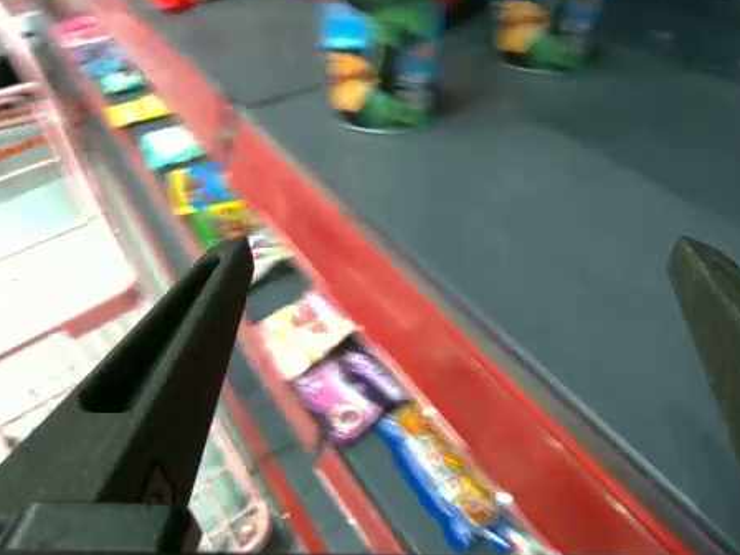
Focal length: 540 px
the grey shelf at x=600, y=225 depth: 26 centimetres
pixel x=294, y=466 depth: 106 centimetres
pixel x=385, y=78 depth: 30 centimetres
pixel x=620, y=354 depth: 20 centimetres
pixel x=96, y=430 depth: 8 centimetres
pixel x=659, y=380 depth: 19 centimetres
